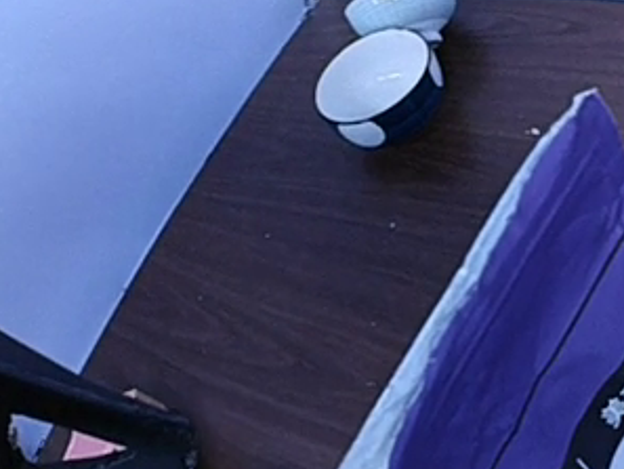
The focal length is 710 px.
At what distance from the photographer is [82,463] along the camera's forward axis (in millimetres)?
190

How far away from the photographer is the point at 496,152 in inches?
22.84

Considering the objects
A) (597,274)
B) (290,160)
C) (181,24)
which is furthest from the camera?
(181,24)

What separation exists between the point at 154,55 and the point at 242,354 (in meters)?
0.371

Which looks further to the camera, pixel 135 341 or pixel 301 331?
pixel 135 341

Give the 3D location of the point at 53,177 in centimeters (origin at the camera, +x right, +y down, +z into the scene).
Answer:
(-27.3, -6.2, 72.1)

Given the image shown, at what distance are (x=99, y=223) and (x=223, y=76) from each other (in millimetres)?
232

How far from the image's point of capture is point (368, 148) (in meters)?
0.661

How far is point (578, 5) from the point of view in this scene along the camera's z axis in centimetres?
63.0

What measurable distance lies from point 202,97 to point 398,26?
0.283 meters

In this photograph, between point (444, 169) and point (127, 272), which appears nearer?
point (444, 169)

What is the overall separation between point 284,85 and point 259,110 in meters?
0.040

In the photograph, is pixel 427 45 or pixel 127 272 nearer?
pixel 427 45

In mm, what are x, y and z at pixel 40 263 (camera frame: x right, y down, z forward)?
(-290, 26, 725)

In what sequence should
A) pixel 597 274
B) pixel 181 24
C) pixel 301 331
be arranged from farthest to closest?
pixel 181 24, pixel 301 331, pixel 597 274

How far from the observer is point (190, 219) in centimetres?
74.6

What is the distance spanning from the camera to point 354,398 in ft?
1.712

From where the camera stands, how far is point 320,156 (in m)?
0.689

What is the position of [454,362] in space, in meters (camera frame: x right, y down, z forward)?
(0.032, 0.029, 0.156)

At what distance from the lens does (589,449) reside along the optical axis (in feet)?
0.582

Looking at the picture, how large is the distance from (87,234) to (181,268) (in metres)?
0.130

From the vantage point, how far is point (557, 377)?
0.564 feet

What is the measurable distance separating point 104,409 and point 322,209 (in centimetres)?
48.2
